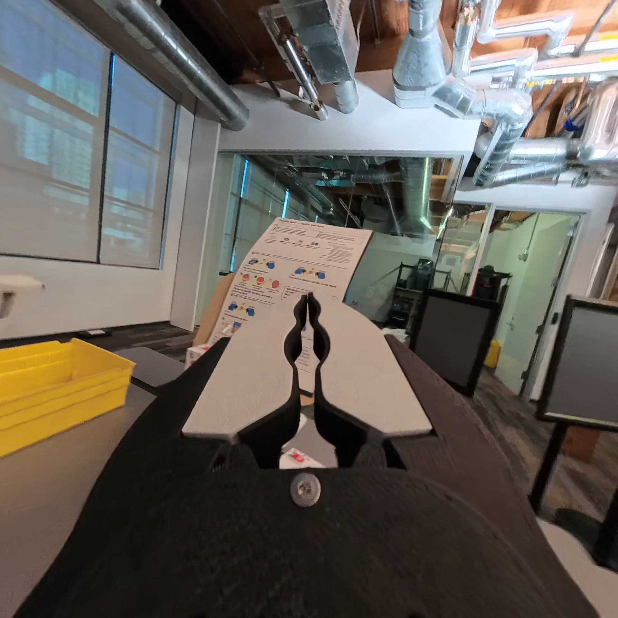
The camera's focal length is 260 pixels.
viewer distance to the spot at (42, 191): 2.27 m
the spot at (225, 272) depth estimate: 4.61 m
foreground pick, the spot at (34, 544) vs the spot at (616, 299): the spot at (34, 544)
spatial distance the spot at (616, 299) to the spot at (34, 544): 3.28 m
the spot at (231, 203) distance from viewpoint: 4.33 m
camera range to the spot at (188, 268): 3.50 m
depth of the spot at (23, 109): 2.08 m
